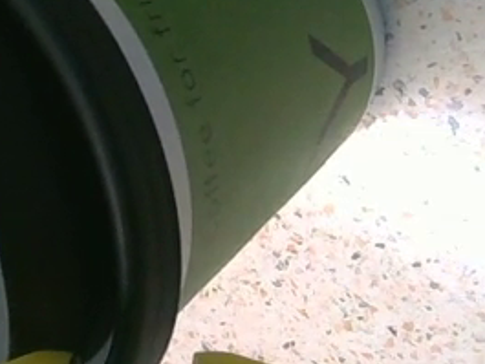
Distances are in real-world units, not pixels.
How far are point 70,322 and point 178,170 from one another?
24mm

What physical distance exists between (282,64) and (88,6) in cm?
4.4

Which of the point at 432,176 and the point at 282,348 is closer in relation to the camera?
the point at 432,176

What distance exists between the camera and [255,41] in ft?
0.381

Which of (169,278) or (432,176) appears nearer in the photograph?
(169,278)

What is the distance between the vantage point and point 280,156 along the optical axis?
123mm

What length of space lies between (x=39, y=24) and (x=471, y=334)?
0.148 m

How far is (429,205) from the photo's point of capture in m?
0.186

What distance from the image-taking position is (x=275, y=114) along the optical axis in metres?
0.119

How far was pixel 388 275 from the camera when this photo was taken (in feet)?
0.655

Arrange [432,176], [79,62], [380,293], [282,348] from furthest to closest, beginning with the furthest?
[282,348] → [380,293] → [432,176] → [79,62]

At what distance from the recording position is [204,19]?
107 mm

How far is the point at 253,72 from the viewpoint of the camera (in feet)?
0.372

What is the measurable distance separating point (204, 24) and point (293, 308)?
0.433 feet

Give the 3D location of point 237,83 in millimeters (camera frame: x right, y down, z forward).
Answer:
(-1, -15, 109)

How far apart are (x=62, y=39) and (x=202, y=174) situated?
29 millimetres

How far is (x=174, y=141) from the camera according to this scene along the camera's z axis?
9.4 centimetres

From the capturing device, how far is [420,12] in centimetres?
16.9

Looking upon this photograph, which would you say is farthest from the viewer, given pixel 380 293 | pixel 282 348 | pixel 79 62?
pixel 282 348

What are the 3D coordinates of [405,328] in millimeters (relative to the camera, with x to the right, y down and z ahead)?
(42, 38, 203)

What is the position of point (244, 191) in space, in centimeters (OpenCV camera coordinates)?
(0.0, 0.1, 11.2)

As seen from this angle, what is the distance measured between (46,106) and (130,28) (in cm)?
1.7

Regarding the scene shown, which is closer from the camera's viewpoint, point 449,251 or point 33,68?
point 33,68
